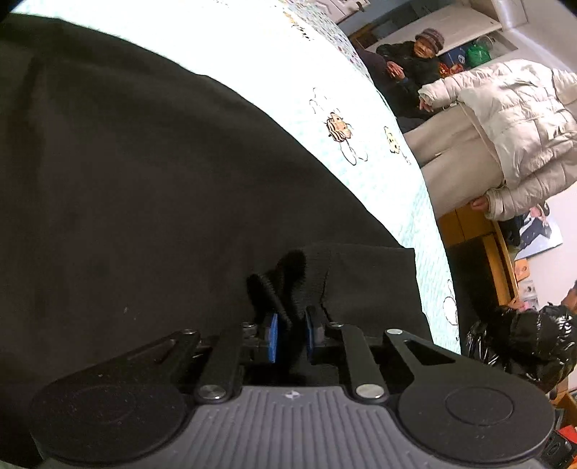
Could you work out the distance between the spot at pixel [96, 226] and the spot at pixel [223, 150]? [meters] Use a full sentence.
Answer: Between the spot at pixel [96, 226] and the spot at pixel [223, 150], the distance is 0.104 metres.
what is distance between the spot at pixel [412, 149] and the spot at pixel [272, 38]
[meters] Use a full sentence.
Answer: A string stretched from the spot at pixel [412, 149] to the spot at pixel [272, 38] would measure 0.736 metres.
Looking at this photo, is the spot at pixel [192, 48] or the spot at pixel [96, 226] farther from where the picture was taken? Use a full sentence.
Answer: Of the spot at pixel [192, 48] and the spot at pixel [96, 226], the one sitting further away is the spot at pixel [192, 48].
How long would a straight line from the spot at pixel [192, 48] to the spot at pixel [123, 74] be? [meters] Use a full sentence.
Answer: distance from the spot at pixel [192, 48] to the spot at pixel [123, 74] is roughly 0.106 metres
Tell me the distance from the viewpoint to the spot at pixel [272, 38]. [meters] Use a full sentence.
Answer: The camera sees the spot at pixel [272, 38] at a depth of 0.356 metres.
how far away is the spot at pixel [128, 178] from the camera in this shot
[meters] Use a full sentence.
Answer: Relative to the camera, the spot at pixel [128, 178] sits at a depth of 0.124 metres.
